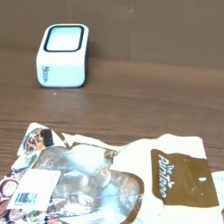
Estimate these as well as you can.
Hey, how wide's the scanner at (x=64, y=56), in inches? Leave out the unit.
3.7
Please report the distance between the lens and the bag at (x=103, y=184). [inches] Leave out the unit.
11.9
